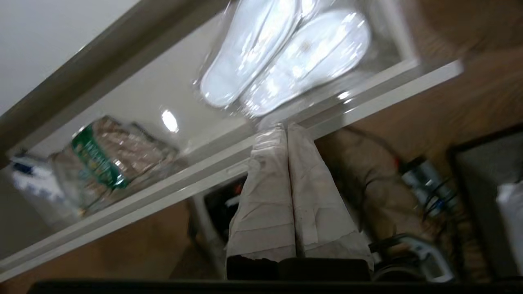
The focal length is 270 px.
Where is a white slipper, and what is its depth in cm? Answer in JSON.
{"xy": [325, 48], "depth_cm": 47.9}
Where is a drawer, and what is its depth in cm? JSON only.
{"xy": [213, 139], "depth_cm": 62.1}
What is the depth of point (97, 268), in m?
1.435
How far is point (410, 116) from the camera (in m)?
0.922
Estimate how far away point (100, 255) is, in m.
1.391
